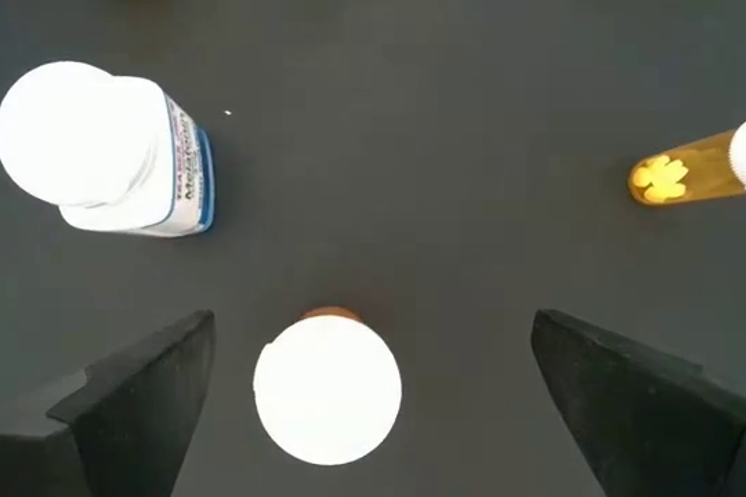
- Putting the white bottle at (107,149) into the spot the orange bottle at (328,391) currently occupies means moving it which way in the image, left or right? Answer in JSON.
- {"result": "right"}
- Starting above the orange bottle at (328,391), does the gripper need to move right in the image to reach the white bottle at (107,149)? Answer in JSON.
- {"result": "no"}
- Which is safer from a crop that removes the bottom part of the photo, the white bottle at (107,149) or the orange bottle at (328,391)? Answer in JSON.
- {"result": "the white bottle"}
